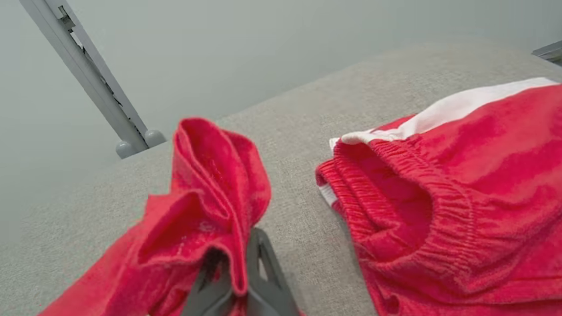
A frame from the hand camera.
Depth reading at the point at (443, 292)? Write numbers in words. Answer: Fifteen centimetres.
Where in the image can you see the elastic waistband? Answer: (454, 219)
Point to a red cloth. Answer: (213, 170)
How far is the point at (514, 84) from where the picture was taken? Write numbers in words. Answer: Twenty-four centimetres.
